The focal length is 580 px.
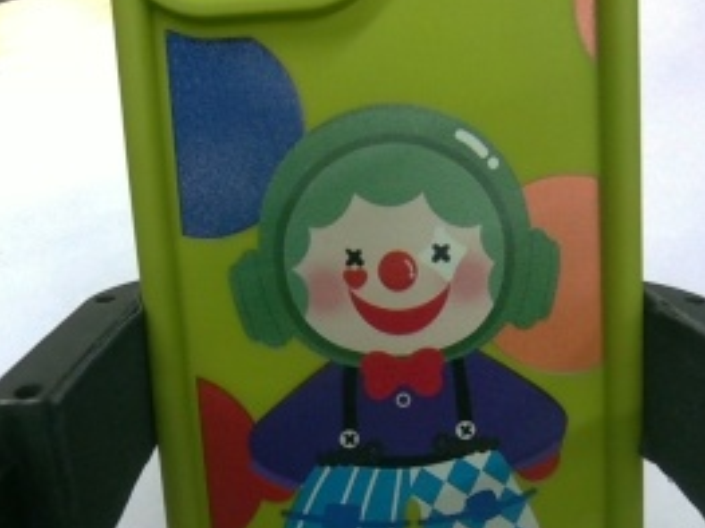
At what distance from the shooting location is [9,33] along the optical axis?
0.33 meters

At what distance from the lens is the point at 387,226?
79 millimetres

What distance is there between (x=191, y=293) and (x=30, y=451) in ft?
0.09

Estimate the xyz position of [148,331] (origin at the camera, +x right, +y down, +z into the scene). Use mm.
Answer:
(-28, 9, 80)

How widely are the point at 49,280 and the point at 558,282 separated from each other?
19.3 centimetres

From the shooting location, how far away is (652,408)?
3.24 inches

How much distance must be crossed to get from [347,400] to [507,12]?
2.23 inches

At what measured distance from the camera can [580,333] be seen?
0.08 m

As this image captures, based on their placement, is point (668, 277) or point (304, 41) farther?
point (668, 277)

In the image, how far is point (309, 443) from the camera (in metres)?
0.08

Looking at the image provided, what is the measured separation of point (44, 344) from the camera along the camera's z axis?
72 millimetres

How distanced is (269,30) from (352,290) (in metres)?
0.04

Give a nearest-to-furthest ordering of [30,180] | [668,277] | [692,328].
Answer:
[692,328], [668,277], [30,180]

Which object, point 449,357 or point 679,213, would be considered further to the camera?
point 679,213

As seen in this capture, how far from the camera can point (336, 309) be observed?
0.263ft

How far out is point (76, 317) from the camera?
7.9 centimetres

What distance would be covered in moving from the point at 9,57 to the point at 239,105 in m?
0.28

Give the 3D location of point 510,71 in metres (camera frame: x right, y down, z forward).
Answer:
(0.021, -0.026, 0.078)

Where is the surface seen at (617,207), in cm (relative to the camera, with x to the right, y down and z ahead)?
(3.6, -0.8, 8.0)

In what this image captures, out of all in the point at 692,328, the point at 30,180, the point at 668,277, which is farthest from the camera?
the point at 30,180

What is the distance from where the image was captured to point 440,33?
0.08 m

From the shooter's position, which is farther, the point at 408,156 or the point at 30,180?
the point at 30,180

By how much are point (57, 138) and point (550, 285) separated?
24.5 centimetres
